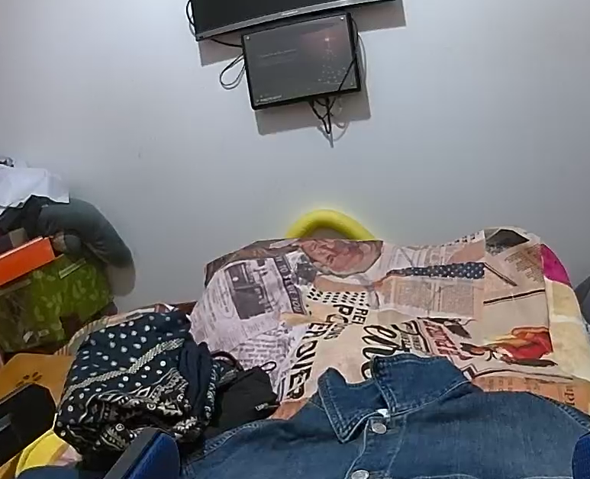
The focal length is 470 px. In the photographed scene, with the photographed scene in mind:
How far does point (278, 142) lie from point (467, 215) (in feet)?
2.42

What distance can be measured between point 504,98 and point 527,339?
1076mm

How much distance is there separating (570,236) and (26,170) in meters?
2.15

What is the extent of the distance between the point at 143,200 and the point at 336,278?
1165mm

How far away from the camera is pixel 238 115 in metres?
1.70

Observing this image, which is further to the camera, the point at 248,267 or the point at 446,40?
the point at 446,40

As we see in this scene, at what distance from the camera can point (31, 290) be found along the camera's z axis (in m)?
1.55

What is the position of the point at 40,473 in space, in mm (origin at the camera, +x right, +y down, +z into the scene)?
(-390, 318, 555)

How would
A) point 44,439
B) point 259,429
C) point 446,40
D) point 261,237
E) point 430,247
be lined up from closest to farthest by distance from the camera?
point 259,429, point 44,439, point 430,247, point 446,40, point 261,237

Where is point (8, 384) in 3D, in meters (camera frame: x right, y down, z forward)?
(-0.709, 0.313, 0.946)

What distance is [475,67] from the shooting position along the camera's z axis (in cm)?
147.7

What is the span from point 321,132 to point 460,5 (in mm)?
675

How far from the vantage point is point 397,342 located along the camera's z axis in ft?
2.16

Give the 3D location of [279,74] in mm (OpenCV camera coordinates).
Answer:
(-66, -569, 1555)

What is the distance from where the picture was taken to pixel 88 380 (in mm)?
564

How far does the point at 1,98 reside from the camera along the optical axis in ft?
6.08

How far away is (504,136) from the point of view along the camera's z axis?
59.96 inches

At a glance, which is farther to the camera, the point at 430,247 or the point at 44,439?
the point at 430,247

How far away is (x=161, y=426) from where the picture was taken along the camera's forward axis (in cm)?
53.7

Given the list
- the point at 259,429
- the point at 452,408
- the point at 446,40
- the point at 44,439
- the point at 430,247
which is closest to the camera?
the point at 452,408

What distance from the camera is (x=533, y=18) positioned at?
1375mm

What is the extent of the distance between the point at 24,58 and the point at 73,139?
1.663 ft
